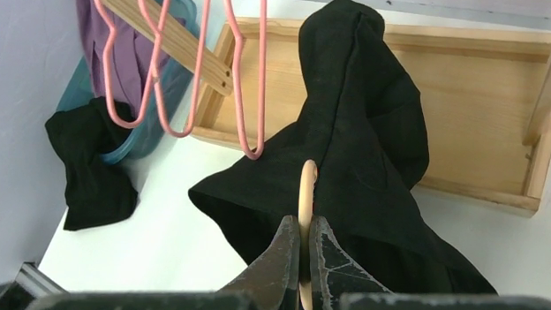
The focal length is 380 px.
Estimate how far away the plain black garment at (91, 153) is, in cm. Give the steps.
True size: about 23.7 cm
Edges: (83, 106), (105, 224)
Size in pixels = sqrt((105 - 83)^2 + (224 - 106)^2) = 120 px
Depth = focal length * true size / size in pixels = 380 * 23.7 / 120 = 75.0 cm
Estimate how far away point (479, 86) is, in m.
0.553
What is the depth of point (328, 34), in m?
0.245
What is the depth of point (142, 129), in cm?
69.0
